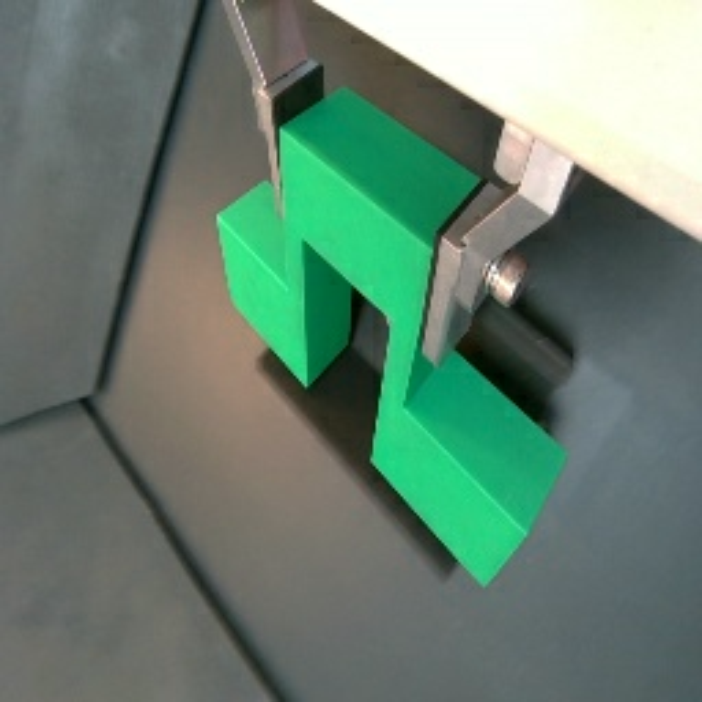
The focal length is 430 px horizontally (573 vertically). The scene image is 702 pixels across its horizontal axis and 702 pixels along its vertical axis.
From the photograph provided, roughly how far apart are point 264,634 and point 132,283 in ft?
0.70

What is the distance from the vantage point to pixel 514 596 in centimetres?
20.2

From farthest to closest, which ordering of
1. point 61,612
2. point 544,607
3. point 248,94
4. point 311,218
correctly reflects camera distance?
point 61,612 → point 248,94 → point 544,607 → point 311,218

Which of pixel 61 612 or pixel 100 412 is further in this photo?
pixel 100 412

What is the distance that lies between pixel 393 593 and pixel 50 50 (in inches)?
12.52

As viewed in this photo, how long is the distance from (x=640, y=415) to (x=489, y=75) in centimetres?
14.9

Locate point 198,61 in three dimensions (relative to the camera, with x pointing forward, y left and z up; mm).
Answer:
(276, 94, 141)

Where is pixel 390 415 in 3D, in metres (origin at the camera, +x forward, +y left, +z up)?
(0.164, -0.018, -0.019)

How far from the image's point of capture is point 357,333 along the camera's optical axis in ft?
0.74

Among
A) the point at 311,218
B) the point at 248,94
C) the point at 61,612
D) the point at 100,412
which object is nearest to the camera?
the point at 311,218

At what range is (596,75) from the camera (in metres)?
0.06

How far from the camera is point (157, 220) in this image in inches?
12.01

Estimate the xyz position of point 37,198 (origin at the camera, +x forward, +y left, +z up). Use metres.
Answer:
(0.289, 0.209, 0.078)

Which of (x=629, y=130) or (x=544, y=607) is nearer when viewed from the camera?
(x=629, y=130)

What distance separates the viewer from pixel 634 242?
0.17 m

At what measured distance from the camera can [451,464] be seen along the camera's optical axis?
147 millimetres

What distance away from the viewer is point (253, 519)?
0.915 ft

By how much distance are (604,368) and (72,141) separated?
32.5 centimetres

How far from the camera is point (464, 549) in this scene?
162 mm

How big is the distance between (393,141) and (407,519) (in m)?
0.12

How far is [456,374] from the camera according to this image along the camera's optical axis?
6.43 inches

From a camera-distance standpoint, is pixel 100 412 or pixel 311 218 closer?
pixel 311 218

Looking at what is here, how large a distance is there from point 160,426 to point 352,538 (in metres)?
0.17
